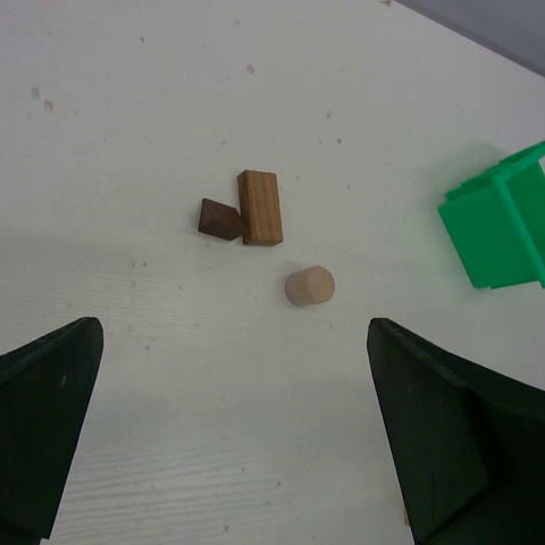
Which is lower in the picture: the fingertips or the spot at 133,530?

the spot at 133,530

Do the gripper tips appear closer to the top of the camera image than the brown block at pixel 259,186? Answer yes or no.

no

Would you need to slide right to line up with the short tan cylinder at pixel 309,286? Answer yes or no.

yes

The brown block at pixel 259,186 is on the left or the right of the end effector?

right

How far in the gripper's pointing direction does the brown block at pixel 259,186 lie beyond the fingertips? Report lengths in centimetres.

21

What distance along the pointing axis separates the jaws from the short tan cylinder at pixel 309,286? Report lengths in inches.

6

